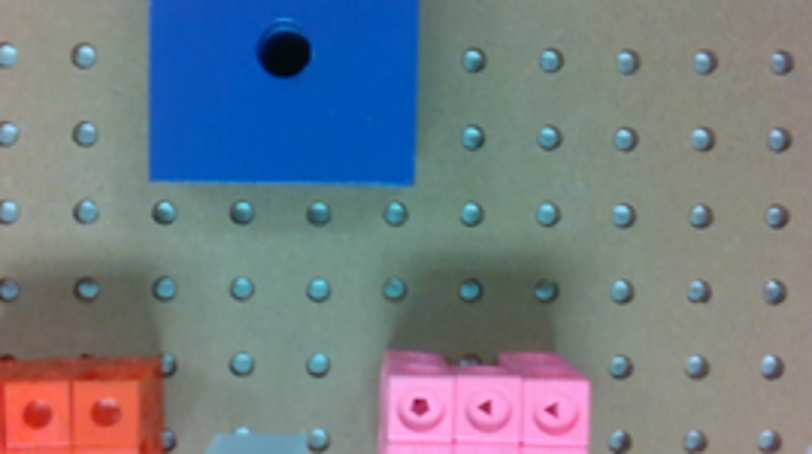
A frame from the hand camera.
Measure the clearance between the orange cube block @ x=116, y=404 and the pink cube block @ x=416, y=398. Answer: about 6.9 centimeters
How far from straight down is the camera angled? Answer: about 6°
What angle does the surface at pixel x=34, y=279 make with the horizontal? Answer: about 0°
